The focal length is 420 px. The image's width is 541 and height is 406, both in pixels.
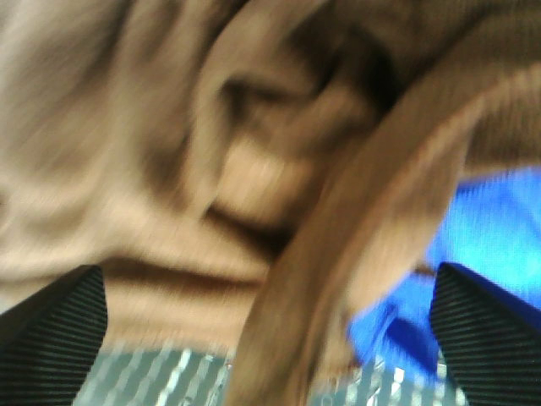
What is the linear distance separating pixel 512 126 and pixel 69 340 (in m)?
0.131

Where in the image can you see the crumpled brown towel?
[211,170]

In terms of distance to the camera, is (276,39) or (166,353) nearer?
(276,39)

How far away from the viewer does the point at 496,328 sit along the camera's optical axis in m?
0.092

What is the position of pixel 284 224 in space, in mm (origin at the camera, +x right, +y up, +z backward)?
(6, -16, -171)

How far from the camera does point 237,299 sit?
20.3 cm

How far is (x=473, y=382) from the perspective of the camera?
101 millimetres

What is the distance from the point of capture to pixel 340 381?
0.226 m

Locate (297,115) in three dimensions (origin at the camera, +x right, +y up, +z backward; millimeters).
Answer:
(10, 25, -149)

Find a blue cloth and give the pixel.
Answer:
(499, 228)

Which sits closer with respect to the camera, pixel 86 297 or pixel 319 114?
pixel 86 297

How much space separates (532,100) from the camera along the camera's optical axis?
11.5cm

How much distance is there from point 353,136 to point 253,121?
0.038 meters

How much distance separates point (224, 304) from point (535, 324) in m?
0.145

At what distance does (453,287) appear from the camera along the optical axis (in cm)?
10.9

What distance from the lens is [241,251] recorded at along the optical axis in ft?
0.612

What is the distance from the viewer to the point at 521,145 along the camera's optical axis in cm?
12.4

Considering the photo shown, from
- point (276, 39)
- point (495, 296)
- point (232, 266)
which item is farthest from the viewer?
point (232, 266)

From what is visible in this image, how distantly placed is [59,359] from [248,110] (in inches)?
3.82
